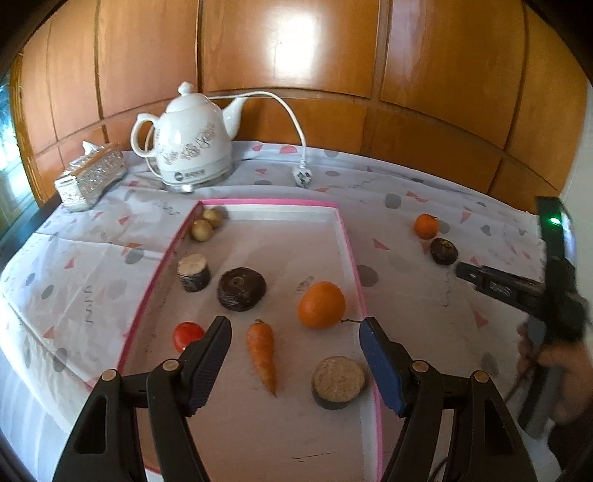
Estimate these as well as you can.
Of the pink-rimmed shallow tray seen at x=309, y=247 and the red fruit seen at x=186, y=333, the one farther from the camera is the pink-rimmed shallow tray.
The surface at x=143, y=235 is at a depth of 27.1 cm.
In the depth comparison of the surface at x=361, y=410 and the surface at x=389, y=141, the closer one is the surface at x=361, y=410.
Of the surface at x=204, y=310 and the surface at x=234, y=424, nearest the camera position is the surface at x=234, y=424.
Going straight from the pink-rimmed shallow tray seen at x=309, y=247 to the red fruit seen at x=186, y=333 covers 16.2 cm.
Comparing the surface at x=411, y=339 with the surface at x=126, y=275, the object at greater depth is the surface at x=126, y=275.
